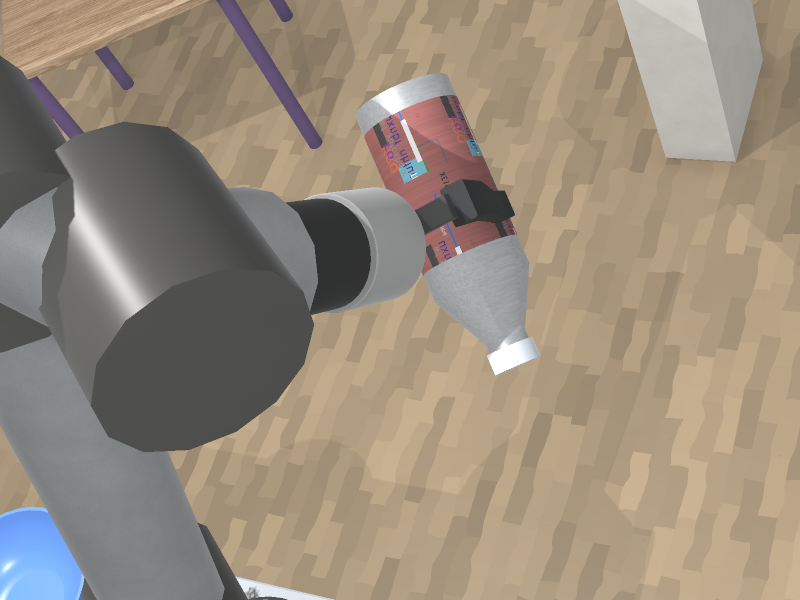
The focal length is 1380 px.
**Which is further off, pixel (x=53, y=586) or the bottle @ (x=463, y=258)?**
pixel (x=53, y=586)

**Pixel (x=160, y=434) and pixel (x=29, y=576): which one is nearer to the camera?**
pixel (x=160, y=434)

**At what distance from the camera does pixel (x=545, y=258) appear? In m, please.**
2.38

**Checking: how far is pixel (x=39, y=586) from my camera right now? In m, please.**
1.22

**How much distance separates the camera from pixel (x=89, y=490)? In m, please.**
0.77

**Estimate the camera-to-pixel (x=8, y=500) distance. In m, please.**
2.50

